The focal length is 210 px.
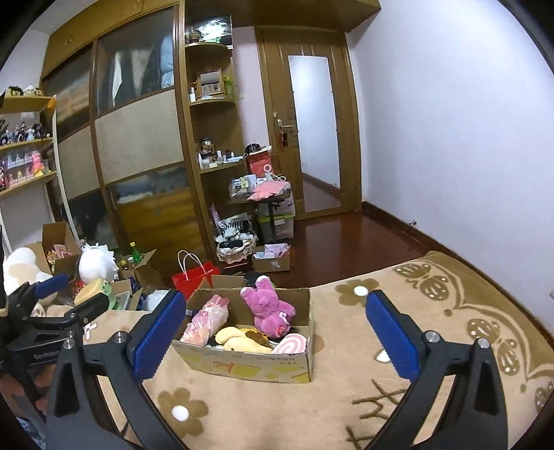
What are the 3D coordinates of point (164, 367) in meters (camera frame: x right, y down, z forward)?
(-0.235, 0.290, 0.337)

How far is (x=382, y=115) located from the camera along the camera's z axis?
1.49 metres

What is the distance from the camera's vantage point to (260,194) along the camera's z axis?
117.4 centimetres

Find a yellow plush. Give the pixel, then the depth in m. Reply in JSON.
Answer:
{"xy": [239, 341], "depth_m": 0.315}

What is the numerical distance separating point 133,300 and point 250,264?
2.428 ft

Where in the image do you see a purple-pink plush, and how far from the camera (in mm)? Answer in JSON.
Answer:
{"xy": [268, 310], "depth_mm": 346}

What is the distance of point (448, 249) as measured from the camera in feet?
3.64

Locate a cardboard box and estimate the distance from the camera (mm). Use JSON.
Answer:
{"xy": [249, 365], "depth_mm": 280}

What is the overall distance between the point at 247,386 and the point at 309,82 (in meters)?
2.12

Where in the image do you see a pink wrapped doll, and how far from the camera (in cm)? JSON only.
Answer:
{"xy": [208, 320], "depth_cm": 35.1}

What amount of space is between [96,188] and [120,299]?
86.3 cm

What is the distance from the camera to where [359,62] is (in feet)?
4.86

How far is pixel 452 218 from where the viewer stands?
1042 mm

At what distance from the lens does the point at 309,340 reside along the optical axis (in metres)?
0.27

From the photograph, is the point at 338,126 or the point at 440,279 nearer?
the point at 440,279

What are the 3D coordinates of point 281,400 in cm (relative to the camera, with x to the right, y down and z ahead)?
(0.8, 27.9, 26.8)

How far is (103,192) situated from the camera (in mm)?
1084

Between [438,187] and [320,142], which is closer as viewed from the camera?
[438,187]

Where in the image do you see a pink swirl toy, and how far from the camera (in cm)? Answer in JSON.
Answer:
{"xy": [291, 344], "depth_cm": 31.7}

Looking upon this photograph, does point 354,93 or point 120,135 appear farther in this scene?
point 354,93

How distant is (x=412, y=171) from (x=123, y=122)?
2058mm

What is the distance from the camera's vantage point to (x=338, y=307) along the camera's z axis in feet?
1.45
